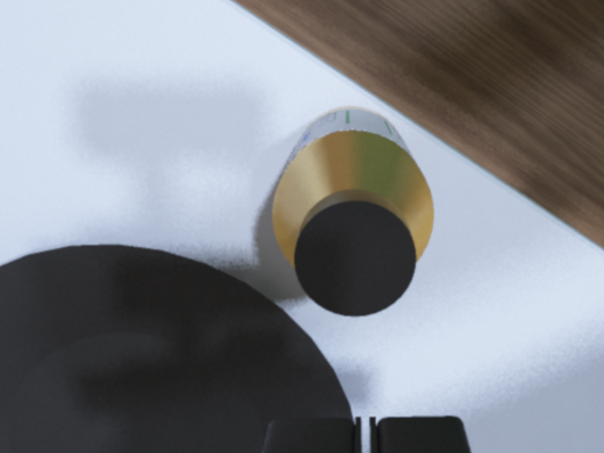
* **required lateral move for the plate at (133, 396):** left
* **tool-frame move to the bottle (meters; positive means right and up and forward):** [-0.002, 0.011, 0.077]
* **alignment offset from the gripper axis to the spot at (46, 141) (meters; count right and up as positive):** [-0.137, 0.009]
